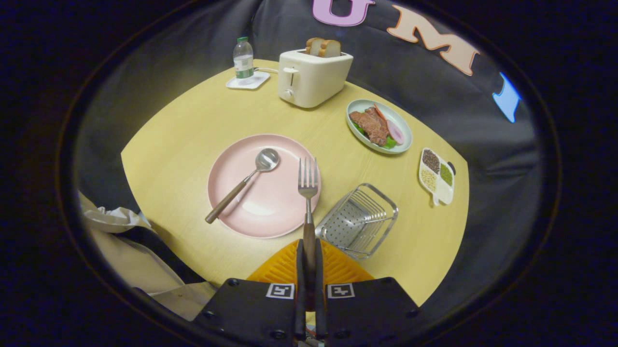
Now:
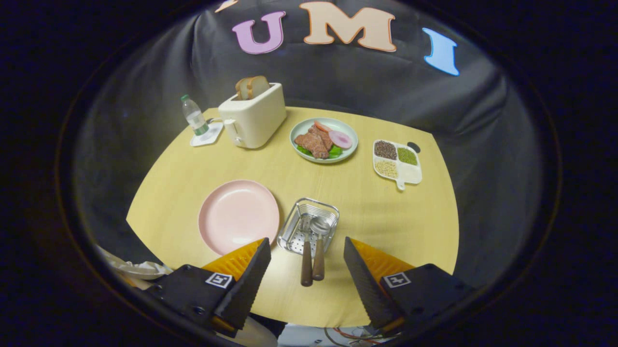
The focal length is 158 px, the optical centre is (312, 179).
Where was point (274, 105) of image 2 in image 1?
[337, 74]
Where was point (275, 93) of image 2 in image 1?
[345, 62]
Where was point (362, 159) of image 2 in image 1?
[409, 161]
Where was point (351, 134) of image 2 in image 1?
[406, 131]
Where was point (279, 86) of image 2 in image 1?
[350, 57]
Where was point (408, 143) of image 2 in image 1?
[448, 163]
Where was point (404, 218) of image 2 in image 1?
[425, 232]
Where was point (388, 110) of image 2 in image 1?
[440, 123]
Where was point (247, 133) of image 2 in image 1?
[304, 89]
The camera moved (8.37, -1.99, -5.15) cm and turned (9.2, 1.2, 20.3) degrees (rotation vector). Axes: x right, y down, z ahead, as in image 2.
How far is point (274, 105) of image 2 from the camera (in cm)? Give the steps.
Same point in image 1: (337, 74)
Lens distortion: too large to triangulate
Depth ≈ 44.1 cm
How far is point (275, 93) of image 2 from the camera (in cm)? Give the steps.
Same point in image 1: (345, 62)
Lens distortion: too large to triangulate
Depth ≈ 41.5 cm
